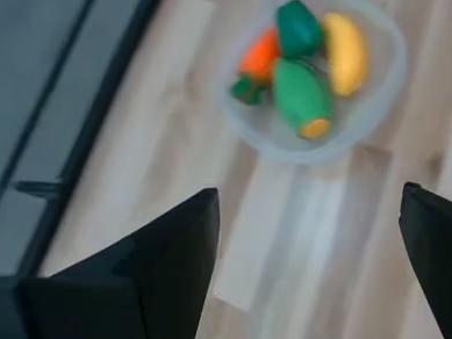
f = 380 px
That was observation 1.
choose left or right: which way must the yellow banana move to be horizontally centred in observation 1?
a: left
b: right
a
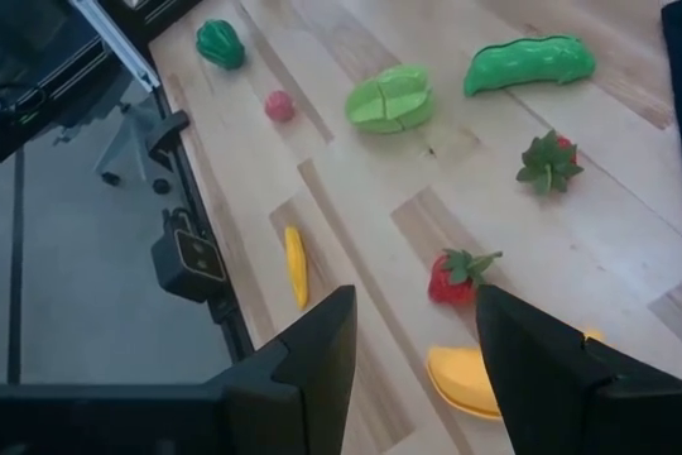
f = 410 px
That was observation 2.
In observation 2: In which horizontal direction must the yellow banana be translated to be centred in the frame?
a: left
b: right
a
